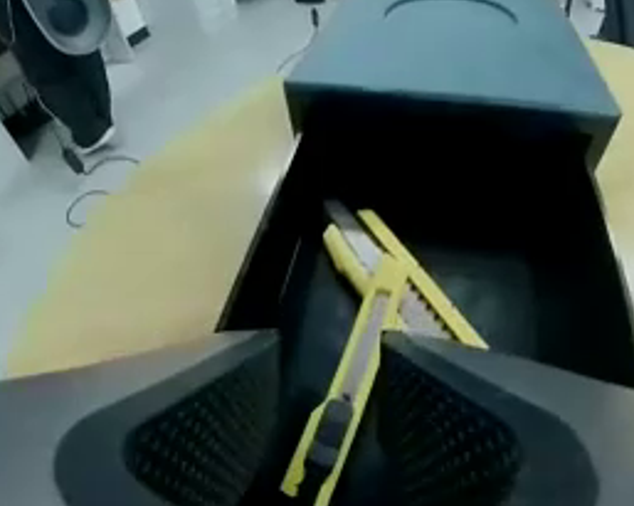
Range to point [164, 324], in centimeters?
17.6 cm or so.
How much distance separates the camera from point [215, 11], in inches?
The depth is 85.8 in.
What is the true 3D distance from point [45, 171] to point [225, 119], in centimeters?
They're about 174.2 cm apart.
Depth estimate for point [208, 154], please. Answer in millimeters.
245 mm or so.
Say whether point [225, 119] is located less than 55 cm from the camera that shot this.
yep
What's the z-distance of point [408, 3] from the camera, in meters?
Close to 0.204 m.
